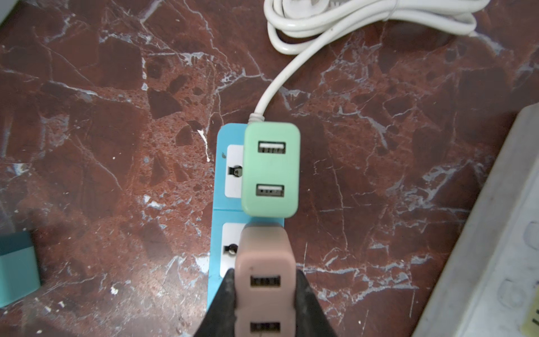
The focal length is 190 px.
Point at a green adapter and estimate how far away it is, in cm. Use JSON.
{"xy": [270, 184], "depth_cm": 8.4}
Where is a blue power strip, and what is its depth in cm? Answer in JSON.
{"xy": [227, 209], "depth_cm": 12.8}
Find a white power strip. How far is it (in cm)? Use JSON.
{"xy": [483, 295], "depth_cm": 12.8}
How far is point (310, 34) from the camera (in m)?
0.149
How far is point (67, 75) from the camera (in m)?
0.164
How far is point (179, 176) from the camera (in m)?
0.160
